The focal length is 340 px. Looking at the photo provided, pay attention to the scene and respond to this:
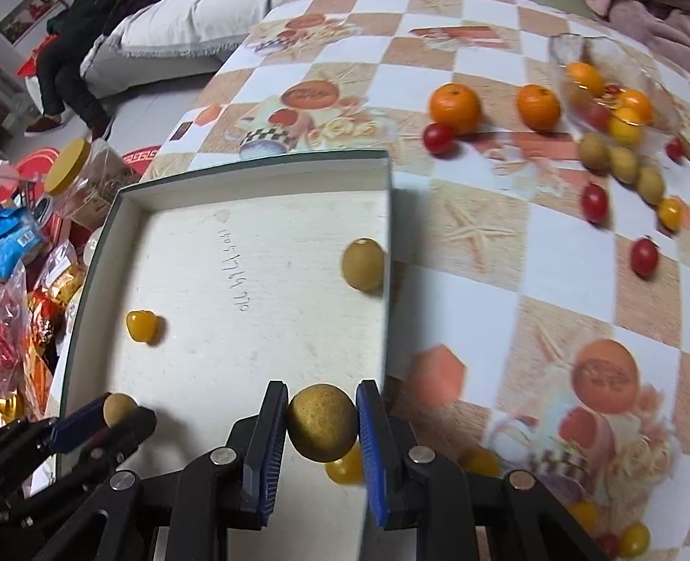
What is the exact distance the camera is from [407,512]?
0.059m

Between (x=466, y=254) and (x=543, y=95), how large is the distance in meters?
0.139

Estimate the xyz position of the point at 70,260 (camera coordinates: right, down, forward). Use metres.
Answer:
(-0.460, -0.045, 0.432)

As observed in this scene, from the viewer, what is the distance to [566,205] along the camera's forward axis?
0.598 ft

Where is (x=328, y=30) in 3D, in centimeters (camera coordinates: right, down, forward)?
(-1.2, -28.6, 30.7)

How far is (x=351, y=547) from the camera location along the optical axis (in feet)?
0.435

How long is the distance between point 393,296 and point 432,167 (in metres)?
0.093

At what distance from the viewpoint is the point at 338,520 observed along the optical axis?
140 millimetres

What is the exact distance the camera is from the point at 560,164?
0.194 meters

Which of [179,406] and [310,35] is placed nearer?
[179,406]

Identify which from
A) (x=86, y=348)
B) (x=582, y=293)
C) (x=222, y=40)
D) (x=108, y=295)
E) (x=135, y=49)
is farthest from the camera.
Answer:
(x=135, y=49)

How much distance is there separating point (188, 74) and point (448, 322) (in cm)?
146.2

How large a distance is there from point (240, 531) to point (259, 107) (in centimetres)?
32.0

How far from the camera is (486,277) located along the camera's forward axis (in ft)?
0.579

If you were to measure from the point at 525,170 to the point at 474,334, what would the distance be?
0.120 m

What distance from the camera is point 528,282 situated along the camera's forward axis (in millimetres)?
171

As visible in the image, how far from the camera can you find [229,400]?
0.173 meters

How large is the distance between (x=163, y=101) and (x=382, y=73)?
156.4 centimetres

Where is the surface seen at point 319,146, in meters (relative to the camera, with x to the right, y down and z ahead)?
(-0.017, -0.099, 0.236)

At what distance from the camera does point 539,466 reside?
13.3cm

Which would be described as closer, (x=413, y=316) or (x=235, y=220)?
(x=413, y=316)

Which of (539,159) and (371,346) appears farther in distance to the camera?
(539,159)

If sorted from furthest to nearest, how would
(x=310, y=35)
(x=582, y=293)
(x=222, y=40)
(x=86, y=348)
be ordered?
(x=222, y=40), (x=310, y=35), (x=86, y=348), (x=582, y=293)
